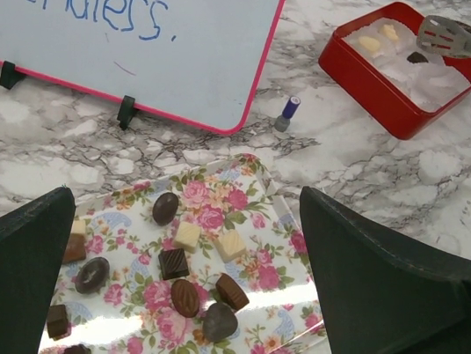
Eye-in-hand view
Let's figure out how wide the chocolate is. roughly 26 mm
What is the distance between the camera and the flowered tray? roughly 391 mm
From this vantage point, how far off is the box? roughly 609 mm
